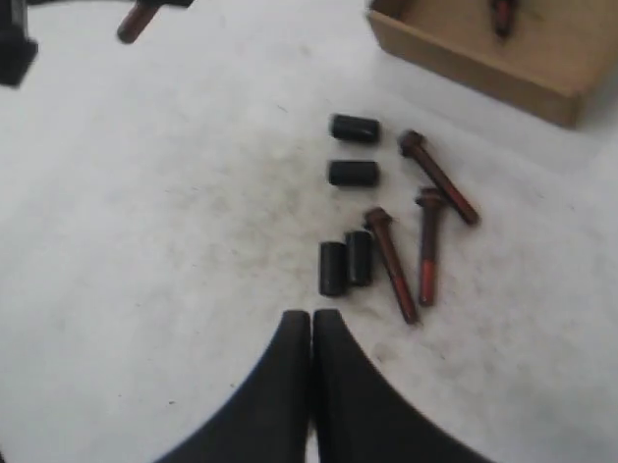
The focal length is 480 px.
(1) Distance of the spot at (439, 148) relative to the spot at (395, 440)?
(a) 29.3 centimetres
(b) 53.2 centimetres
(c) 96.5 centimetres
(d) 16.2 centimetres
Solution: a
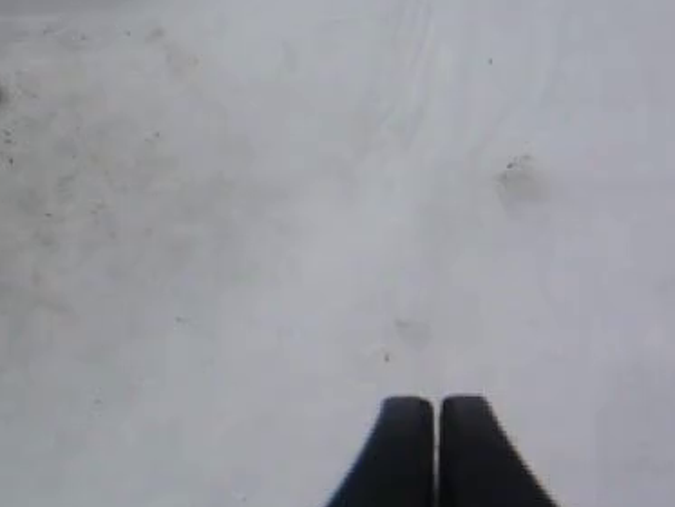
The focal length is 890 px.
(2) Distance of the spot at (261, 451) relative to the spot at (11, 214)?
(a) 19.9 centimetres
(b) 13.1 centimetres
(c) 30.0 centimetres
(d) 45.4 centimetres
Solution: b
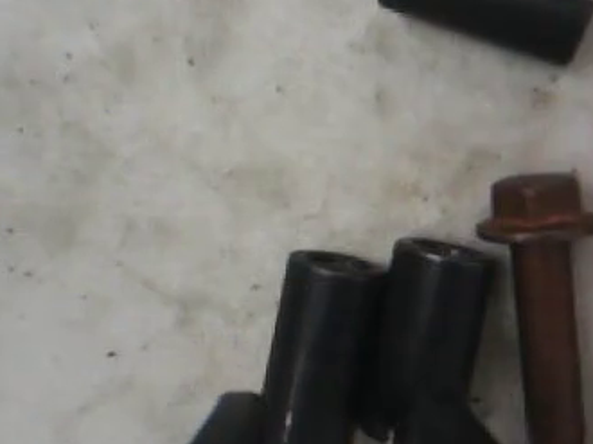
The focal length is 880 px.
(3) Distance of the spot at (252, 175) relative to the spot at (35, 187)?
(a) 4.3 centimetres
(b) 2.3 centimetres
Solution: a
